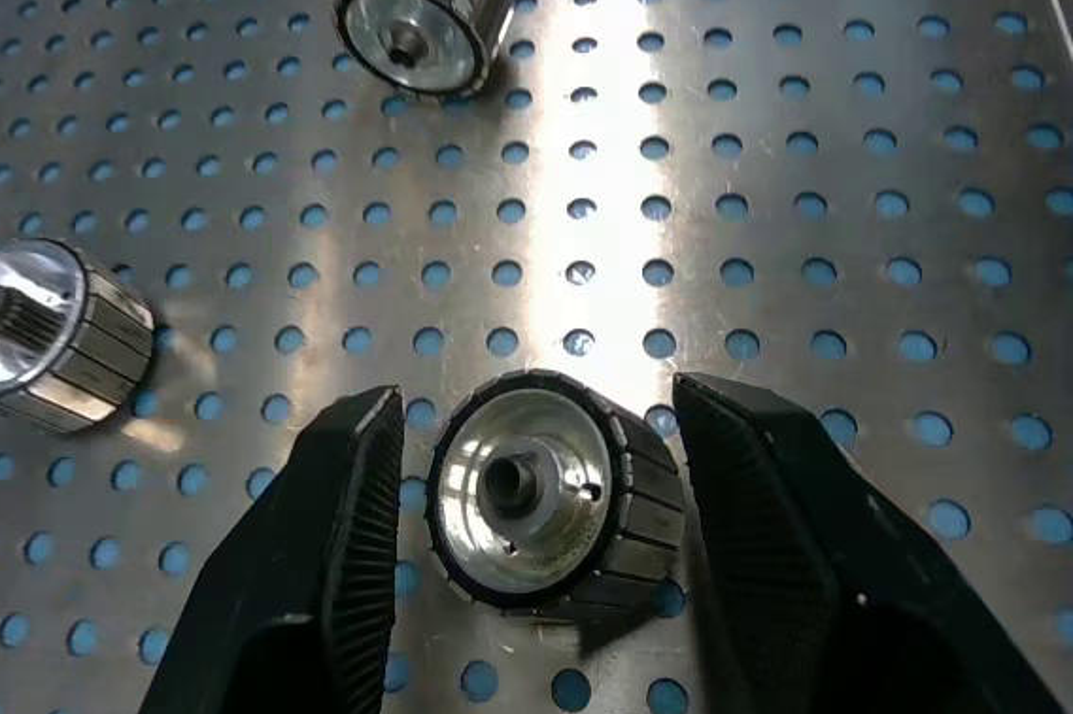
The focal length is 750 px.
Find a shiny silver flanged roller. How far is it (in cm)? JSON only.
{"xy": [554, 488], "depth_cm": 10.3}
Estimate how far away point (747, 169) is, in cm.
15.7
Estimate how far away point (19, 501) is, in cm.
16.1
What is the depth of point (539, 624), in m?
0.127
